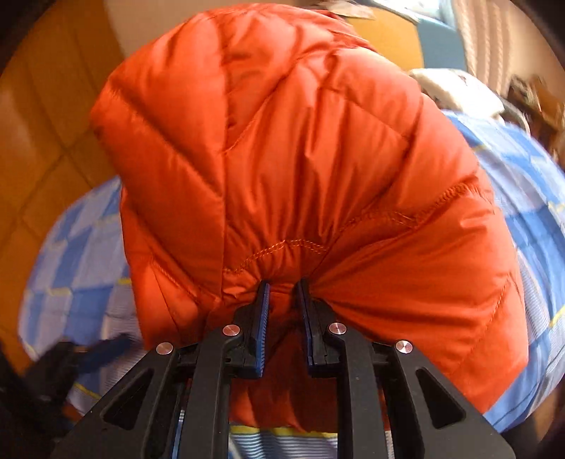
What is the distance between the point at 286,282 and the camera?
0.111 meters

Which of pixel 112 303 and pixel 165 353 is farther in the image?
pixel 112 303

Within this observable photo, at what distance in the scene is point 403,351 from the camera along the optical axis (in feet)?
0.204

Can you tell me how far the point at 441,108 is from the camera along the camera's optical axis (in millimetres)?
541

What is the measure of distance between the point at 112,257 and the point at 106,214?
0.185 m

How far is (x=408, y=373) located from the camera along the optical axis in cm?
5.4

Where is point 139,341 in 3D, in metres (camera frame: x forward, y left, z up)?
(0.199, 0.175, -0.128)

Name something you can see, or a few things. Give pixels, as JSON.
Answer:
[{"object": "puffy orange quilted jacket", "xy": [300, 159]}]

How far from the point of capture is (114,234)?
0.346 meters

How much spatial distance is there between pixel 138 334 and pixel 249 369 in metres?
0.231

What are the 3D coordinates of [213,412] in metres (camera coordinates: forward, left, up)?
(0.041, 0.018, -0.047)

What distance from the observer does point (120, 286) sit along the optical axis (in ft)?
0.854

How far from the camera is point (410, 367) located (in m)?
0.056

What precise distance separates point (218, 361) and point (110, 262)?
0.377 metres

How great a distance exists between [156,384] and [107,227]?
1.583 feet

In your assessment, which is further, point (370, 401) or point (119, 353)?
point (119, 353)

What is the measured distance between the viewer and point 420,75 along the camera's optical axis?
1.799 ft

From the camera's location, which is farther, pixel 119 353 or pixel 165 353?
pixel 119 353
